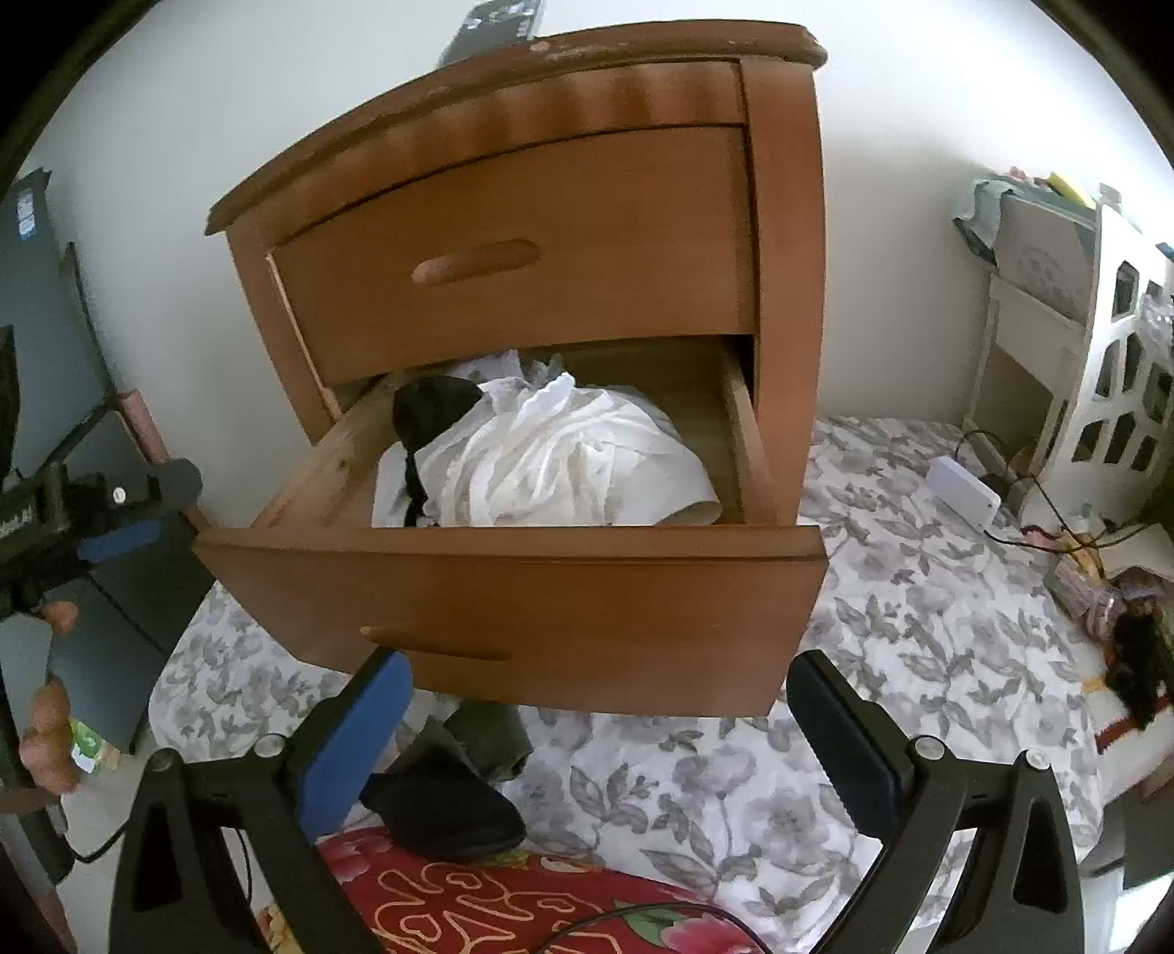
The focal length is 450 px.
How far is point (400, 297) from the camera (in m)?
0.295
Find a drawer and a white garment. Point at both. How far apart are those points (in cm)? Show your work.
Drawer: at (621, 233), depth ~ 24.7 cm
White garment: at (536, 455), depth ~ 25.7 cm
Gap across the image ~ 15.5 cm
Depth gap = 25.7 - 24.7 = 1.0 cm
Distance = sqrt(gap across the image**2 + depth gap**2) = sqrt(15.5**2 + 1.0**2) = 15.5 cm
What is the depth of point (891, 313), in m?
0.528
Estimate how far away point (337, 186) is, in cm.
22.4
